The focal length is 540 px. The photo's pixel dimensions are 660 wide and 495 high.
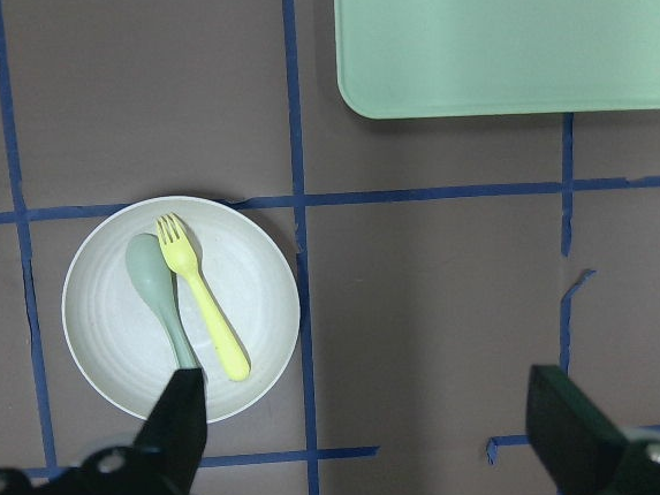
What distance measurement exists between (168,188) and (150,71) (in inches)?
3.84

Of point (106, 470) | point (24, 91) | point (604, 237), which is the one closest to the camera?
point (106, 470)

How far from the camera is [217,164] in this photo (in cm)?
46.4

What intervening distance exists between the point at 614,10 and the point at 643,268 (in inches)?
9.00

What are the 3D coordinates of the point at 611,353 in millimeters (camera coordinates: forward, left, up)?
(504, -263, -100)

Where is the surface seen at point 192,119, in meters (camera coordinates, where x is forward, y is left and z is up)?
(0.457, 0.116, 0.109)

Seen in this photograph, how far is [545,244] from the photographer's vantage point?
487 millimetres

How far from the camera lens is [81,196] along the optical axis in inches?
18.20

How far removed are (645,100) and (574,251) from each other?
14.5cm

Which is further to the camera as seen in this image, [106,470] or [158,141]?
[158,141]

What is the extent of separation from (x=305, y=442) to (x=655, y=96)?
1.449 ft

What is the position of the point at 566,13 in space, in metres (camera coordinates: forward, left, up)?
(0.458, -0.200, 0.199)

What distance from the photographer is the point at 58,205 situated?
18.19 inches

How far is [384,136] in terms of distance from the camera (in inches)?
18.36

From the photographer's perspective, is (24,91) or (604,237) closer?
(24,91)

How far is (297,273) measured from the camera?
0.481 metres

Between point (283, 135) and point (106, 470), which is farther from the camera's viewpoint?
point (283, 135)

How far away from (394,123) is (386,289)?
146mm

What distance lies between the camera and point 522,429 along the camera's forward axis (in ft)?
1.672

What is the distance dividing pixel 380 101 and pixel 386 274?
0.494 ft

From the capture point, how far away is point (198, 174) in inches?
18.30

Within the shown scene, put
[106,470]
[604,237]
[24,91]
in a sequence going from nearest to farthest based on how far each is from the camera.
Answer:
[106,470]
[24,91]
[604,237]

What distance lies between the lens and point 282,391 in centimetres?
49.5
